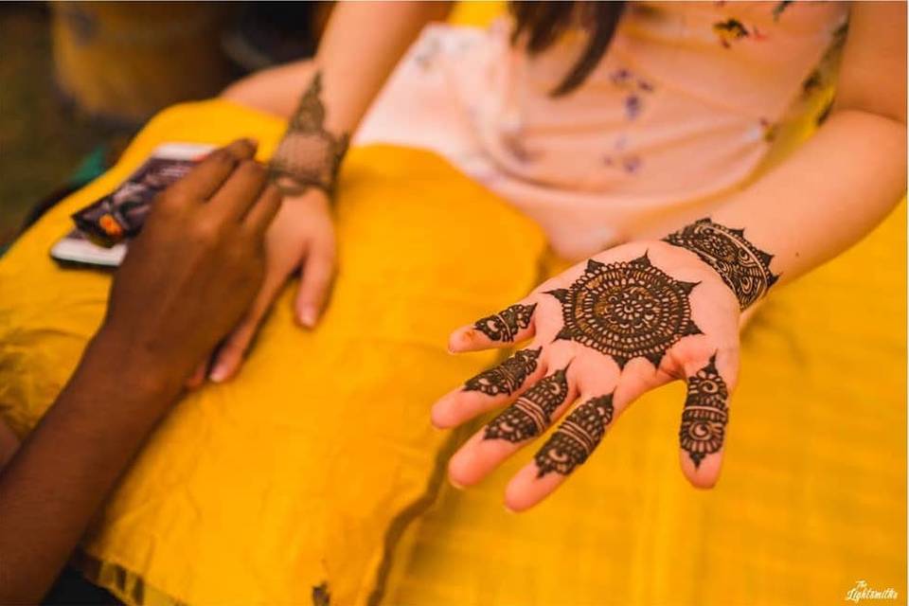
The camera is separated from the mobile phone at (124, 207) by 0.698m.
